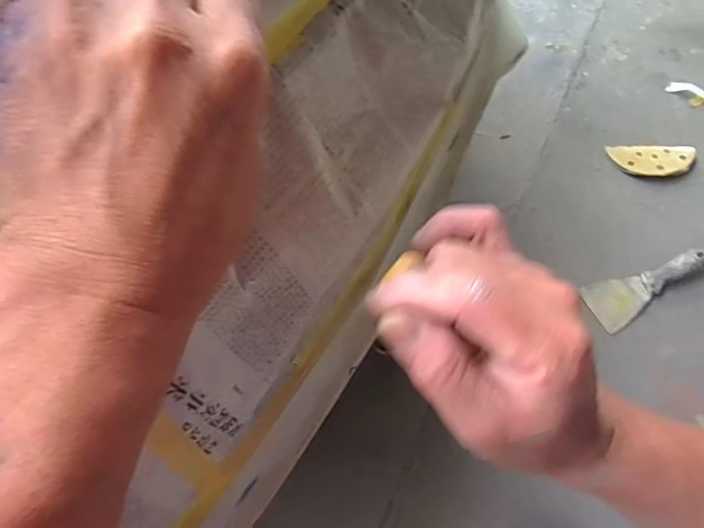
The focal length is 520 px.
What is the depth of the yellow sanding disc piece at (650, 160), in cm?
88.6
